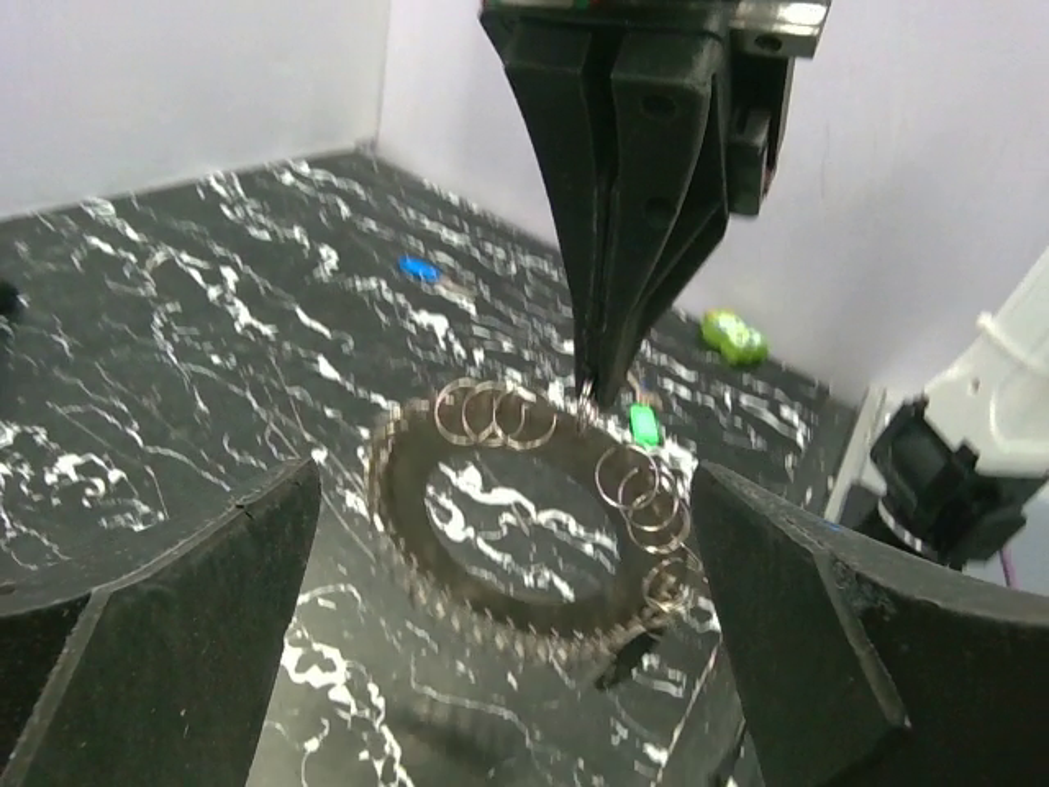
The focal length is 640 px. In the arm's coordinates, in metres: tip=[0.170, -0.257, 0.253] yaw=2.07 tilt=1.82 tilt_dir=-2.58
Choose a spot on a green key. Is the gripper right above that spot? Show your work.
Green key: pixel (643, 423)
Where the gripper would land: below the image
Offset right in the image ~ 0.172 m
Offset up in the image ~ 0.334 m
Image right, in the arm's axes = (cos(yaw), sin(yaw)) = (cos(2.07), sin(2.07)) = (-0.479, 0.878)
Image up, in the arm's axes = (-sin(yaw), cos(yaw)) = (-0.878, -0.479)
Move = offset right * image right + offset up * image up = 0.172 * (-0.479, 0.878) + 0.334 * (-0.878, -0.479) = (-0.376, -0.009) m
New position = tip + move = (0.170, -0.257) + (-0.376, -0.009) = (-0.206, -0.266) m
Distance to move = sqrt((-0.376)**2 + (-0.009)**2) = 0.376 m
Lined up (within 0.02 m)? 0.376 >= 0.02, so no
